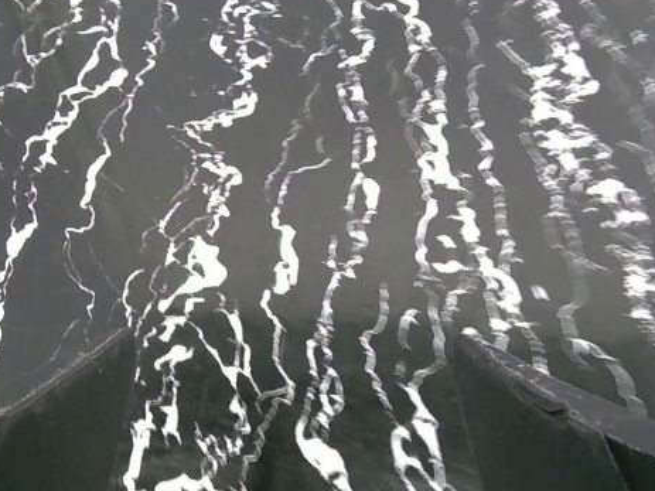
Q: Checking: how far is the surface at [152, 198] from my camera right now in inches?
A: ~15.0in
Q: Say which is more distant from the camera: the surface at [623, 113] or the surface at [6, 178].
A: The surface at [623, 113]
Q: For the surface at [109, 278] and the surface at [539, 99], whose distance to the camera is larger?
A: The surface at [539, 99]
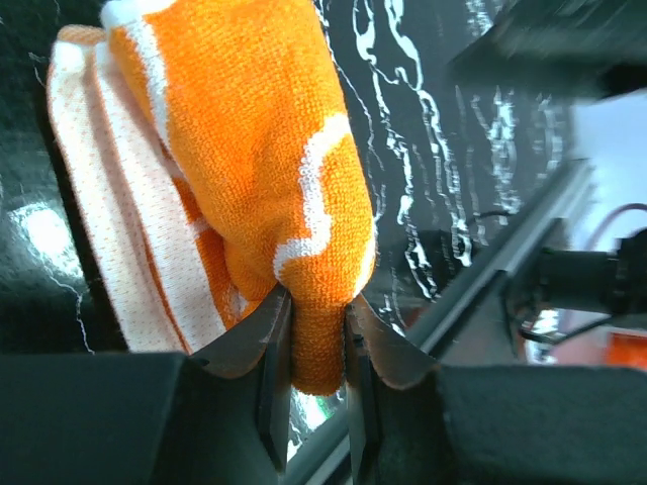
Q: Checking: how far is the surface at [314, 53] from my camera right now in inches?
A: ~4.6in
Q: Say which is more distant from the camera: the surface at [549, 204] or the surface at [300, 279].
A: The surface at [549, 204]
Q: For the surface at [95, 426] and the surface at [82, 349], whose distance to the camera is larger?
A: The surface at [82, 349]
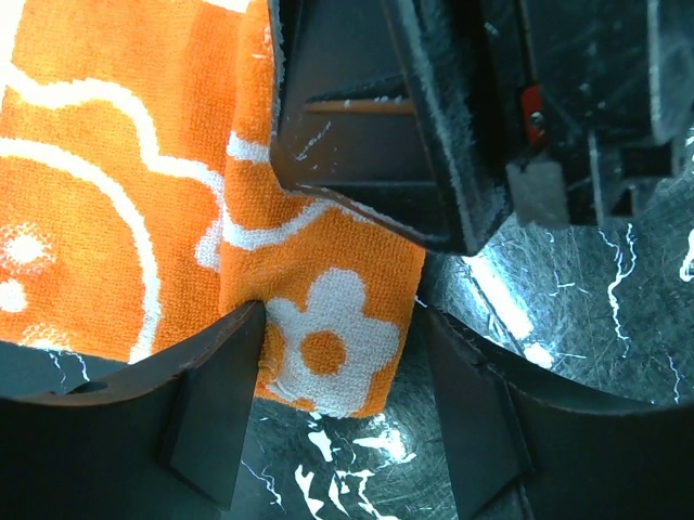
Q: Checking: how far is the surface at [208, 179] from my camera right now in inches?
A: ~5.6in
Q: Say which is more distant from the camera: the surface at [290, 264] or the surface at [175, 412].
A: The surface at [290, 264]
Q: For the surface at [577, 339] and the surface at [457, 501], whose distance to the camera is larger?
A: The surface at [577, 339]
